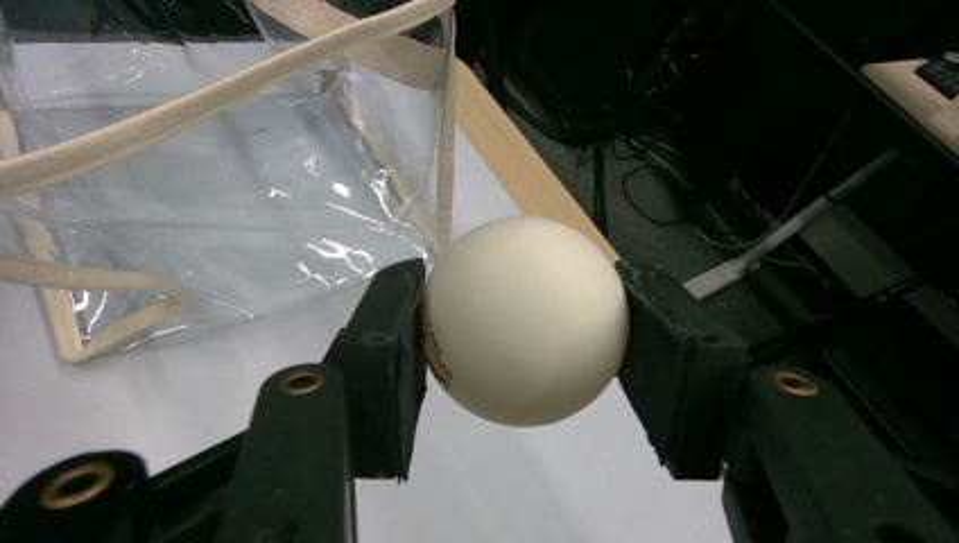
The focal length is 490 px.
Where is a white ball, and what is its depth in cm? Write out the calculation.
Pixel: (523, 304)
Endpoints: (525, 218), (525, 424)
Span in the image = 424 - 218 = 206 px
Real span: about 3.8 cm
Distance = focal length * real span / span in the image = 490 * 3.8 / 206 = 9.0 cm
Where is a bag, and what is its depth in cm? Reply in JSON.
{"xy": [227, 168], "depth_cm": 37.2}
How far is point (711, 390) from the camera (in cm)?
7.2
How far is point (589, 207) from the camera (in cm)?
154.4
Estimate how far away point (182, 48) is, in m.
0.420
